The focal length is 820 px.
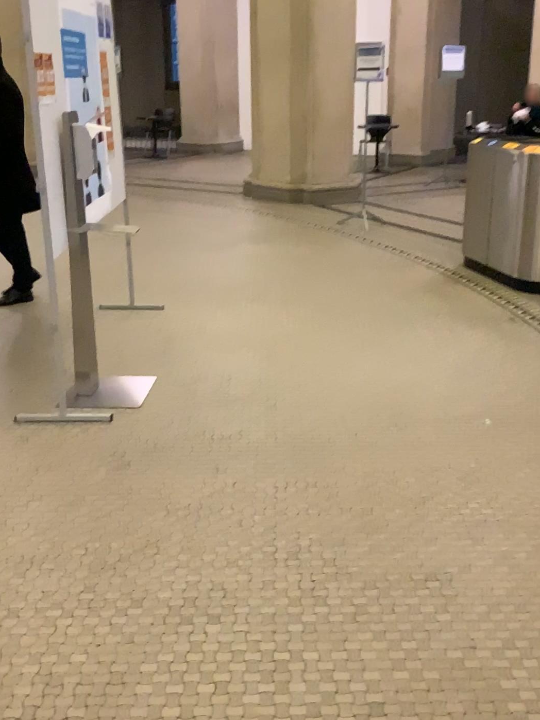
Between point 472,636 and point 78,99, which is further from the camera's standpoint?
point 78,99

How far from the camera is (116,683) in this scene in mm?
2187

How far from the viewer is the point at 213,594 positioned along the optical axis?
99.9 inches

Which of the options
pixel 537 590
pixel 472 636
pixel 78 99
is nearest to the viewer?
pixel 472 636

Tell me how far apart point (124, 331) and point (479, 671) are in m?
3.19

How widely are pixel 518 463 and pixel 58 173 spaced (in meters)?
2.36

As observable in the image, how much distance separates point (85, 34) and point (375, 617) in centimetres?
302

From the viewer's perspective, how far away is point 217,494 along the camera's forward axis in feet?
10.3

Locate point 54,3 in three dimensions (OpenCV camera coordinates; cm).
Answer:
(-104, -172, 390)

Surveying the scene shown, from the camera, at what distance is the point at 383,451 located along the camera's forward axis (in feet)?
11.3

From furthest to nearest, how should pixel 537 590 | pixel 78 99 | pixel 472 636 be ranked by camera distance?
pixel 78 99 → pixel 537 590 → pixel 472 636

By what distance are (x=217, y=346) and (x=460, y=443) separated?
65.2 inches

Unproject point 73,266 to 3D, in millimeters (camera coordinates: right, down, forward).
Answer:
(-901, -433, 3782)

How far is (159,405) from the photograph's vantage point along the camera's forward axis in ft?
12.8

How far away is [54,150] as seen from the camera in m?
3.69

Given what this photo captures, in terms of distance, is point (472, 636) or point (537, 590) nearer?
point (472, 636)

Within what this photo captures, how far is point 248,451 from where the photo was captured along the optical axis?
3.47 m

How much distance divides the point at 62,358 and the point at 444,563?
2.60m

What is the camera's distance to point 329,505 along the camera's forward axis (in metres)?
3.04

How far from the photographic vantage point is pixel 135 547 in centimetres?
278

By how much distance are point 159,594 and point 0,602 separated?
1.53 feet

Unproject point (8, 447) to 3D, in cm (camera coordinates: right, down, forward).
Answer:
(-109, 36, 349)
